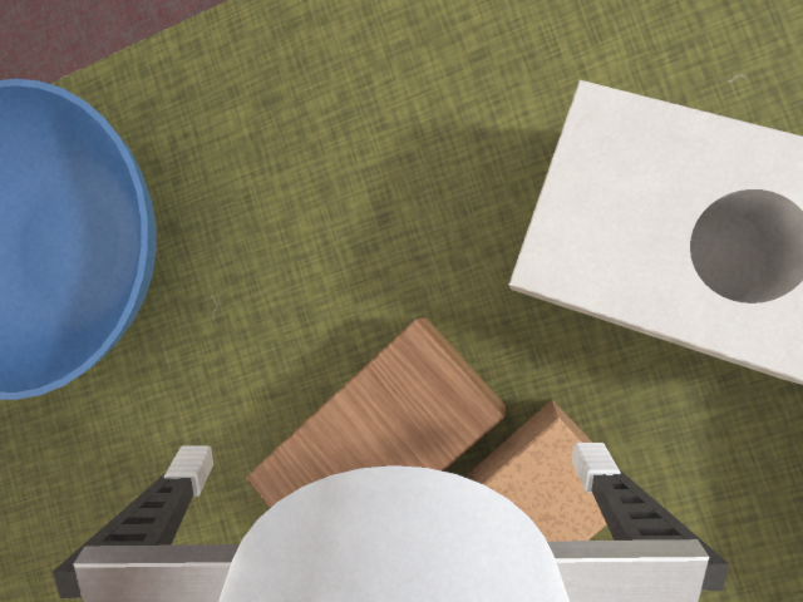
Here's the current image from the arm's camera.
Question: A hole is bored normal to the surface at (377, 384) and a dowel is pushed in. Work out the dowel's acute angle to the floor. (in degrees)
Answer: Approximately 90 deg

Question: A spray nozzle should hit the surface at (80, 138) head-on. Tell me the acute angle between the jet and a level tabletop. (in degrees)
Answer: Approximately 43 deg

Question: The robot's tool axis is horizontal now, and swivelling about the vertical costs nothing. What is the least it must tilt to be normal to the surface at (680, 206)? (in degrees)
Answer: Approximately 90 deg

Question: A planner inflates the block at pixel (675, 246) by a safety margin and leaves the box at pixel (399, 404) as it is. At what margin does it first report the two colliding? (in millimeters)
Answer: Approximately 35 millimeters

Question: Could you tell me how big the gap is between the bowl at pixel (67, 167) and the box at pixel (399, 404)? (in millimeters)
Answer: Approximately 77 millimeters

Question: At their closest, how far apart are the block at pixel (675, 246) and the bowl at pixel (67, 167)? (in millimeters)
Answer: Approximately 144 millimeters

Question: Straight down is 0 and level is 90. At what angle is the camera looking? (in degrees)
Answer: Approximately 11 deg

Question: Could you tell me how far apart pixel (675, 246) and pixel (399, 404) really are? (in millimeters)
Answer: Approximately 113 millimeters

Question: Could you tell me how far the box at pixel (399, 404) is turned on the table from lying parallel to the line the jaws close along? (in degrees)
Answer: Approximately 42 deg

